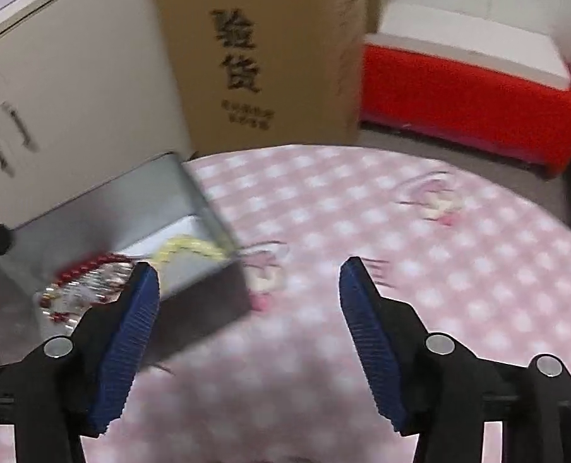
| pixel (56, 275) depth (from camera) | 247 millimetres |
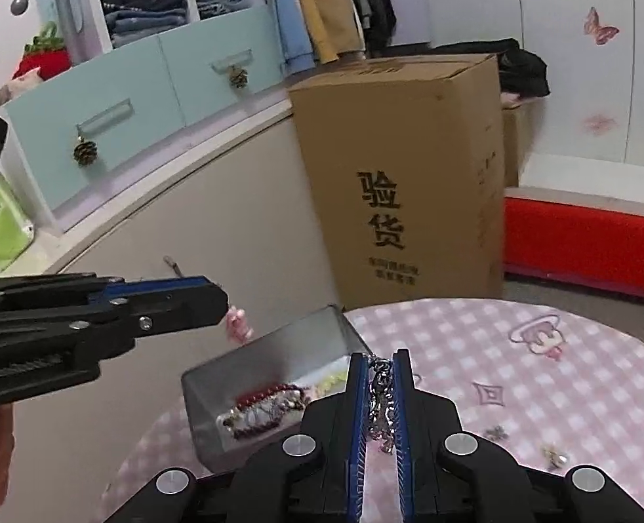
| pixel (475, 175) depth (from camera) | 838 millimetres |
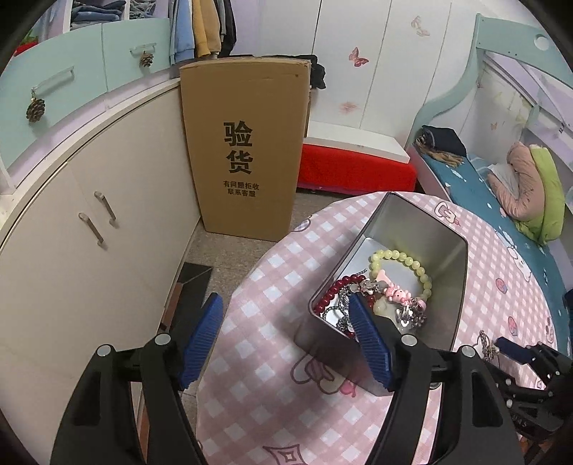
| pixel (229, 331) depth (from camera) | 160 millimetres |
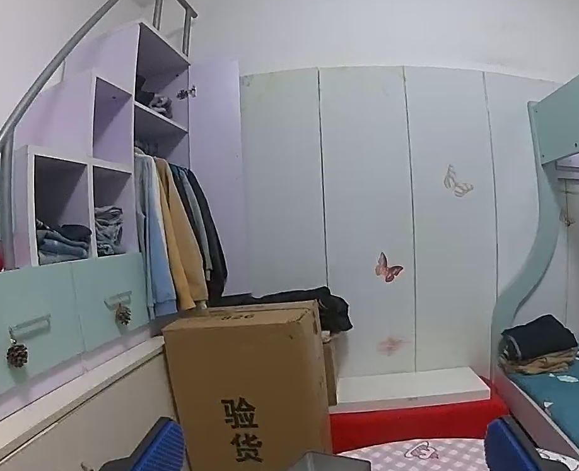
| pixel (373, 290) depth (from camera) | 1722 millimetres |
